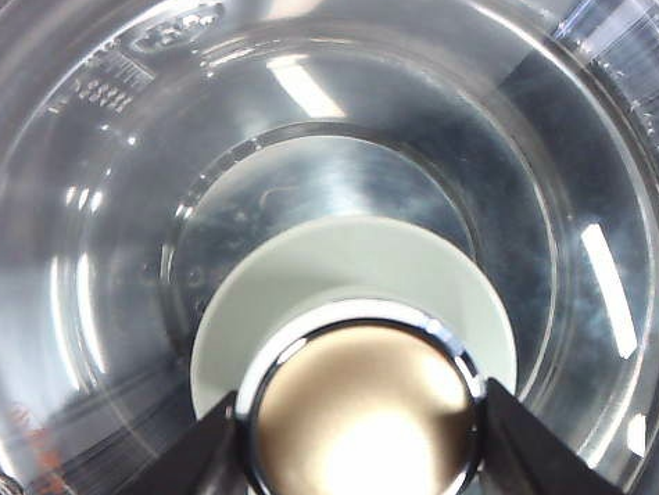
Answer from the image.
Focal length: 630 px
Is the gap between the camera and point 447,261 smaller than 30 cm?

Yes

